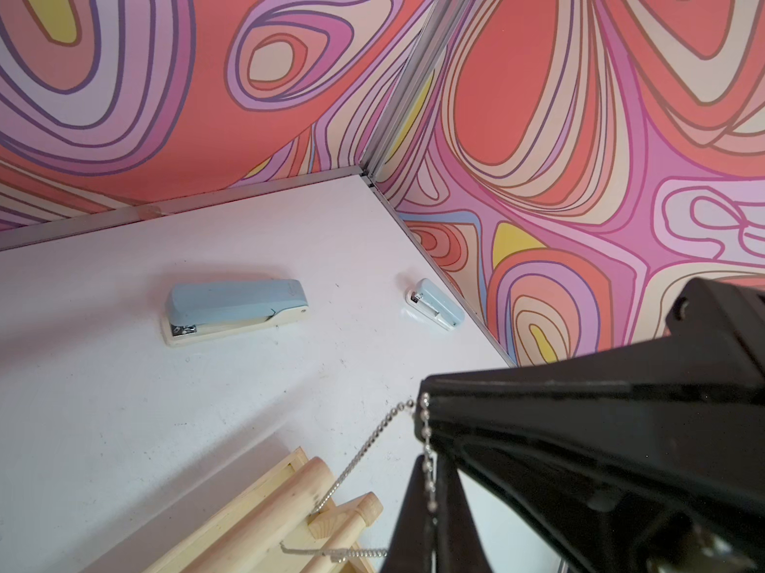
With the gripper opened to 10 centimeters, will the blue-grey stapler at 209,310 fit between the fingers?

Yes

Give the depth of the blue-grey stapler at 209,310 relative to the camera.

About 34.2 centimeters

